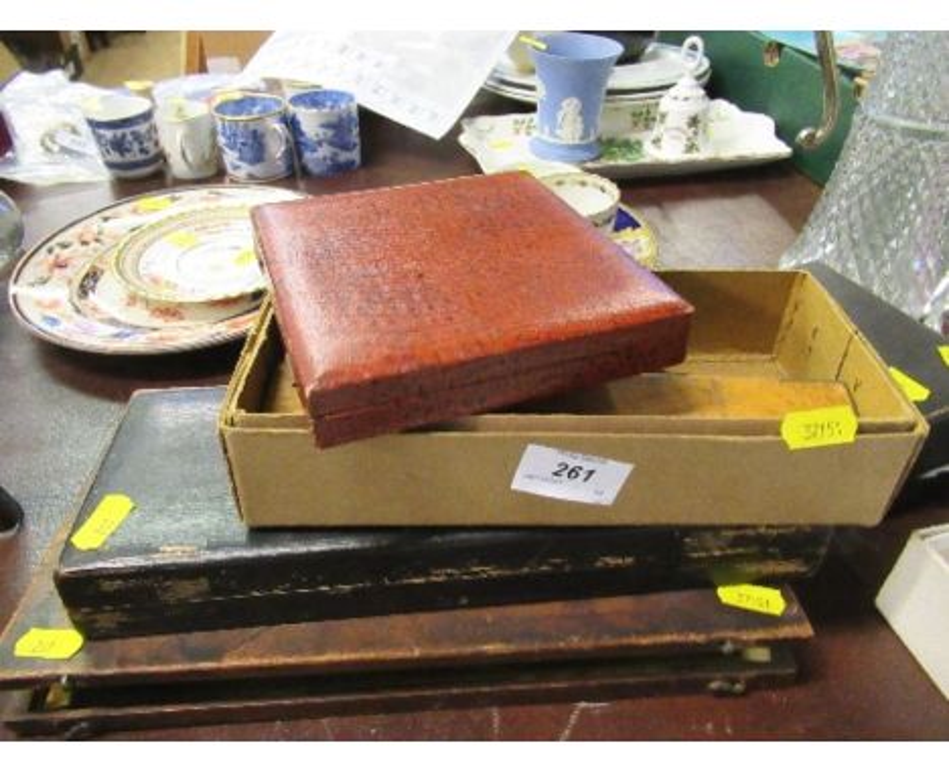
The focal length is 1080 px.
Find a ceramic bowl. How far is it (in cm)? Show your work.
Pixel: (587, 195)
Opposite edges: (544, 175), (615, 213)
Size in the image = sqrt((615 - 544)**2 + (213 - 175)**2) = 81 px
Real size ~ 4.7 cm
Distance = focal length * real size / size in the image = 1080 * 4.7 / 81 = 62.7 cm
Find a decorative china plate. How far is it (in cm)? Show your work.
Pixel: (629, 140)
Opposite edges: (459, 140), (787, 148)
Size in the image = sqrt((787 - 459)**2 + (148 - 140)**2) = 328 px
Real size ~ 24.3 cm
Distance = focal length * real size / size in the image = 1080 * 24.3 / 328 = 80.0 cm
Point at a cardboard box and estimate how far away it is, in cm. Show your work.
Pixel: (615, 430)
Opposite edges: (232, 473), (907, 406)
Size in the image = sqrt((907 - 232)**2 + (473 - 406)**2) = 678 px
Real size ~ 26.7 cm
Distance = focal length * real size / size in the image = 1080 * 26.7 / 678 = 42.5 cm
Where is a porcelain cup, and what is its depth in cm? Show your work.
Pixel: (570, 94)
Opposite edges: (562, 161), (580, 33)
Size in the image = sqrt((580 - 562)**2 + (161 - 33)**2) = 129 px
Real size ~ 8.9 cm
Distance = focal length * real size / size in the image = 1080 * 8.9 / 129 = 74.5 cm
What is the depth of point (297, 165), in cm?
77.9
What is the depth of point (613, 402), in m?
0.444
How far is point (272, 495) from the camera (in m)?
0.424
